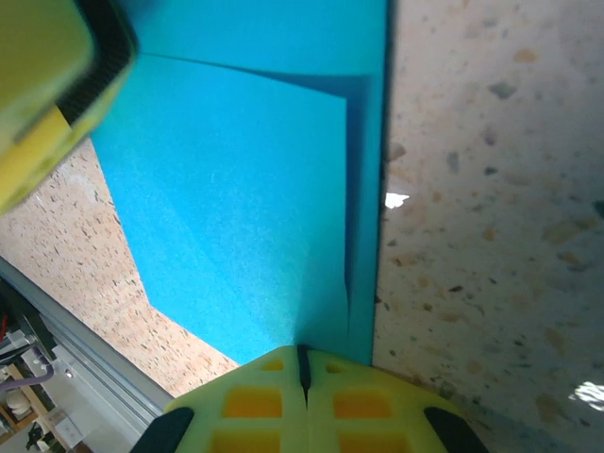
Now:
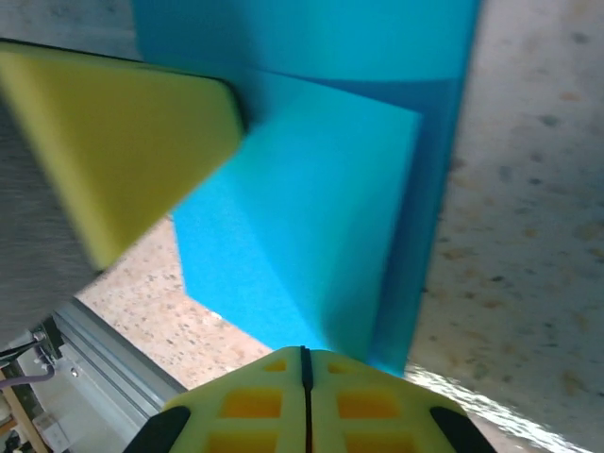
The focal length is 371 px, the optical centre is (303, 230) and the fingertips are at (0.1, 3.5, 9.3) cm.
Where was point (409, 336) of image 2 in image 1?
[369, 350]
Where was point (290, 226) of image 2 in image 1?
[231, 229]
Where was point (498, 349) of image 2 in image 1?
[464, 367]
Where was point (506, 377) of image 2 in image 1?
[475, 397]
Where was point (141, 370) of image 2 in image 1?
[127, 373]
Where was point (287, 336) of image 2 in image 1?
[248, 348]
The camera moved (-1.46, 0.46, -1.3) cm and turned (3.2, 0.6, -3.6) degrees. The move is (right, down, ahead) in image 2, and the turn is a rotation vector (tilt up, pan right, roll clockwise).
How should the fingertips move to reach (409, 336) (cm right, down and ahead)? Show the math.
Same point in image 1: (369, 350)
Lens distortion: small
Corrected for the turn = (369, 350) rotated by (-3.2, -0.6, 3.6) degrees = (358, 377)
Disparity in x = 358 - 409 = -51 px
Pixels from centre = 358 - 303 = 55 px
Depth = (focal length * move right - pixels from centre * move ahead) / disparity = (371 * (-1.46) - 55 * (-1.3)) / (-51) = (-541.66 - (-71.5)) / (-51) = -470.16 / (-51) = 9.2 cm
Right of the camera = (x - centre x) * depth / focal length = (409 - 303) * 9.2 / 371 = 2.6 cm
Down from the camera = (y - centre y) * depth / focal length = (336 - 230) * 9.2 / 371 = 2.6 cm
From the fingertips = (right, down, depth) - fingertips = (2.6, 2.6, 9.2) - (0.1, 3.5, 9.3) = (2.5, -0.9, -0.1) cm
Between the fingers? maybe
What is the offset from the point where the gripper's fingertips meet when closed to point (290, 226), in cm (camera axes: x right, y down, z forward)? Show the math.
Same point in image 1: (231, 229)
Lens distortion: small
Corrected for the turn = (231, 229) rotated by (-3.2, -0.6, 3.6) degrees = (226, 245)
Disparity in x = 226 - 290 = -64 px
Pixels from centre = 226 - 303 = -77 px
Depth = (focal length * move right - pixels from centre * move ahead) / disparity = (371 * (-1.46) - (-77) * (-1.3)) / (-64) = (-541.66 - 100.1) / (-64) = -641.76 / (-64) = 10.0 cm
Right of the camera = (x - centre x) * depth / focal length = (290 - 303) * 10.0 / 371 = -0.4 cm
Down from the camera = (y - centre y) * depth / focal length = (226 - 230) * 10.0 / 371 = -0.1 cm
From the fingertips = (right, down, depth) - fingertips = (-0.4, -0.1, 10.0) - (0.1, 3.5, 9.3) = (-0.5, -3.6, 0.7) cm
Between the fingers? no
